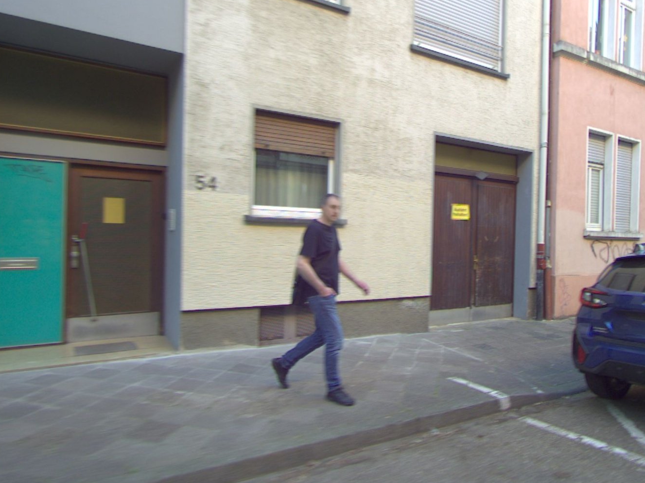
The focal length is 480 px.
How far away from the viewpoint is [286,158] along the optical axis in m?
6.52

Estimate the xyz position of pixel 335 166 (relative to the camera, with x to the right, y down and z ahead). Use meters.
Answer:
(0.18, -0.97, 6.44)

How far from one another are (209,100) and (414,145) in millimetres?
3080

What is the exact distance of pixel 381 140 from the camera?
6.80 metres

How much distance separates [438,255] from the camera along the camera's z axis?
7.77m

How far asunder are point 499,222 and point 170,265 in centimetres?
574

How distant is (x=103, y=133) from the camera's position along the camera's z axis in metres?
5.89

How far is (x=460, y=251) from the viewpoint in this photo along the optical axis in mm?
8038

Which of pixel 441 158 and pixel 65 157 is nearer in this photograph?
pixel 65 157

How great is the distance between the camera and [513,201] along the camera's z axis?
8699mm

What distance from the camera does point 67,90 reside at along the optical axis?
5.64 meters

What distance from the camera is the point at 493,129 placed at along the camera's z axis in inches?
308

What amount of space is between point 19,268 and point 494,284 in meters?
7.08

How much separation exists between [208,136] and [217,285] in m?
1.65

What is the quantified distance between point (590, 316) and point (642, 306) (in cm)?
48

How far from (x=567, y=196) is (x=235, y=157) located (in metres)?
6.34

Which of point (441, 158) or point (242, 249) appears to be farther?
point (441, 158)

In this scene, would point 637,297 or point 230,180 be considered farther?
point 230,180

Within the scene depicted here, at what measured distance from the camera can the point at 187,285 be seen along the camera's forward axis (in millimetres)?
5524

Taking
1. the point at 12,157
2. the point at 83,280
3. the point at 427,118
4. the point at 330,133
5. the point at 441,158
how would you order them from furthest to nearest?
the point at 441,158 → the point at 427,118 → the point at 330,133 → the point at 83,280 → the point at 12,157

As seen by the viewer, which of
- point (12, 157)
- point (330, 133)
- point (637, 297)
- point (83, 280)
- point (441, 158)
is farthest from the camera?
point (441, 158)

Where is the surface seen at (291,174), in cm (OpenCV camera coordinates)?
(-41, -88, 658)

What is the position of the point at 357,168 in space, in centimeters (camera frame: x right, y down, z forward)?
(48, -97, 658)
